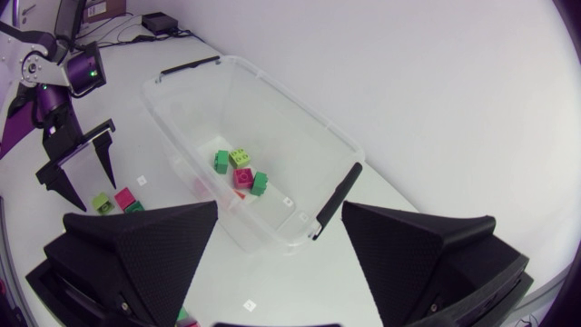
**Question:** distance camera the spot at pixel 206,120
[inches]
**Answer:** About 14.7 inches from the camera.

**Question:** Estimate the distance from the camera to the spot at pixel 339,143. [inches]
**Answer:** It's 11.3 inches away.

**Question:** the spot at pixel 263,84 vs the spot at pixel 296,48, which is further away
**Answer:** The farther one is the spot at pixel 296,48.

**Question:** What's the camera depth reading for the spot at pixel 181,236 (inches)?
**Answer:** Somewhere near 2.5 inches.

**Question:** Identify whichever of the spot at pixel 428,108 and the spot at pixel 180,125 lies farther from the camera.
**Answer:** I'd go with the spot at pixel 428,108.

**Question:** What's the 3D distance the spot at pixel 296,48 to the spot at pixel 263,84 (inches)?
**Answer:** approx 11.3 inches

**Question:** distance from the spot at pixel 180,125 to the spot at pixel 181,236 (inches)?
**Answer:** I get 12.0 inches.

